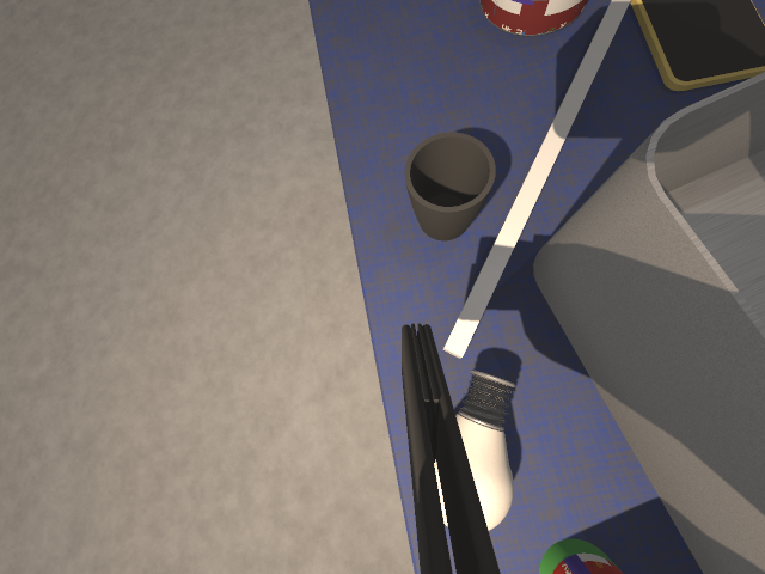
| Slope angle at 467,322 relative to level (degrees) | 0 |
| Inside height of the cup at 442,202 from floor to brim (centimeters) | 5.4 |
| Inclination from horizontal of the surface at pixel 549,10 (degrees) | 90 |
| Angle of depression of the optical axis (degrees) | 74 |
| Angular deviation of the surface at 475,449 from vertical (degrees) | 66 |
